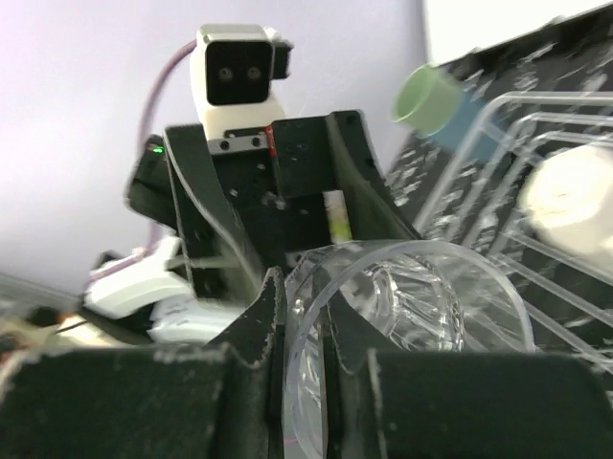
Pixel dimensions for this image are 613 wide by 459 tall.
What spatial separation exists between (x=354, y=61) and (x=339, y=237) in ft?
1.96

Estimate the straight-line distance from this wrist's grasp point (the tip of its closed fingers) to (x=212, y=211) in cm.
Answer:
6.2

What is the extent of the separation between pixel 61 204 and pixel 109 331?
13.30 inches

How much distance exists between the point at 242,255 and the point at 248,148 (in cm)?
8.4

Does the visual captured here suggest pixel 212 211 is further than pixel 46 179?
No

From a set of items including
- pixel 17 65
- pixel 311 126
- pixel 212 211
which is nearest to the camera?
pixel 212 211

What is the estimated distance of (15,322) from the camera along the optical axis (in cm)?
71.3

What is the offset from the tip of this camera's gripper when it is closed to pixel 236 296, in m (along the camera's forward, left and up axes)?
(0.047, 0.037, -0.014)

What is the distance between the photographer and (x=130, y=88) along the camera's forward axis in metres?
0.66

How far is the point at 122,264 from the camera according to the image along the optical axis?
45.6cm

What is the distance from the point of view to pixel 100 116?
0.66 metres

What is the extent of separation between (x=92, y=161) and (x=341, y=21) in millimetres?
526

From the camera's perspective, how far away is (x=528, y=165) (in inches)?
18.21

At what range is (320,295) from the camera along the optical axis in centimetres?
10.9

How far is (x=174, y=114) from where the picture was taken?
68.3cm

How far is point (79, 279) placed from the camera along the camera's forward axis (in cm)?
73.9

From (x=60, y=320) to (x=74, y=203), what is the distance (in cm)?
24.0

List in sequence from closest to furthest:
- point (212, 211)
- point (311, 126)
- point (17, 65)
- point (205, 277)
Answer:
point (212, 211) < point (205, 277) < point (311, 126) < point (17, 65)

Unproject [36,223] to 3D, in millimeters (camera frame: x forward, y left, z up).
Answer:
(690, 508, 19)

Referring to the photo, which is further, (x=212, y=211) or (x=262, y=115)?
(x=262, y=115)

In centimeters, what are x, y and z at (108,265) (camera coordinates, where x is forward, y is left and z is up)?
(48.2, 26.1, -4.1)

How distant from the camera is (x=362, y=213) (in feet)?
0.67

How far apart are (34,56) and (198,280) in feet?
2.12

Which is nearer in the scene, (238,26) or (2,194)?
(238,26)

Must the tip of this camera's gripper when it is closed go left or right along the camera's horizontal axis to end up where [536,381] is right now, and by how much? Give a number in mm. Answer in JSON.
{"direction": "right", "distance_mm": 21}

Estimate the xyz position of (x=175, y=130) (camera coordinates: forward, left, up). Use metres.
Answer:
(0.199, 0.072, 0.055)

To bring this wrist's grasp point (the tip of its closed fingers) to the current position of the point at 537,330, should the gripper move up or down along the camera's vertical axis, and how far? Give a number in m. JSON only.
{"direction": "down", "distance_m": 0.077}
